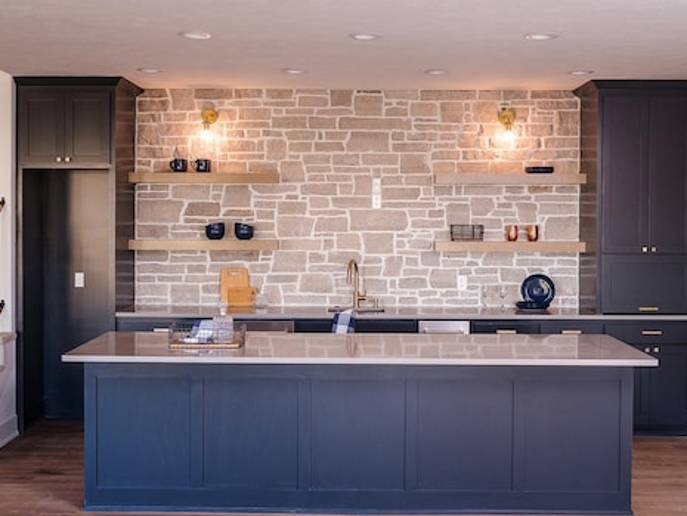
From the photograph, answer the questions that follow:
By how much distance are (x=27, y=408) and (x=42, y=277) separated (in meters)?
1.12

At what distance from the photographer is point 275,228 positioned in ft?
24.2

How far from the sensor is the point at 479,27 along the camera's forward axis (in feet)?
16.3

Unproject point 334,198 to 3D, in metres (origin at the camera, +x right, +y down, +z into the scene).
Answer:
(-0.08, -0.52, 7.38)

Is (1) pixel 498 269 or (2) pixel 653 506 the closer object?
(2) pixel 653 506

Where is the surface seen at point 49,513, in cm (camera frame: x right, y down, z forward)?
(-169, 147, 484)

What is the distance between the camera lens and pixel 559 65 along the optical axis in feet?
20.3

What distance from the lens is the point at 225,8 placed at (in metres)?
4.56

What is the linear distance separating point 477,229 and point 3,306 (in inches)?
156

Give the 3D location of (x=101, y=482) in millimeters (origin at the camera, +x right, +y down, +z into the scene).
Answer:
(-1400, 1298, 4871)

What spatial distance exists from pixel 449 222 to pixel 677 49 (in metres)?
2.46

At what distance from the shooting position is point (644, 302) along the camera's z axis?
6.87m

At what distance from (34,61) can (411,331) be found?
3541 millimetres

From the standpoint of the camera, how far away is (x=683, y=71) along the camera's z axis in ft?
21.0

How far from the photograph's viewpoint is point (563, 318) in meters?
6.79

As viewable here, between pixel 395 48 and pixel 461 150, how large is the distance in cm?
202

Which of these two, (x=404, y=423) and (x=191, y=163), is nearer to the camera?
(x=404, y=423)

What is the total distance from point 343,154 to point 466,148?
1.07 metres

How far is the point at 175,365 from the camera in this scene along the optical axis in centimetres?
480

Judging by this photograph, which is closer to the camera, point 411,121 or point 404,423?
point 404,423

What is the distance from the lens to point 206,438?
486cm
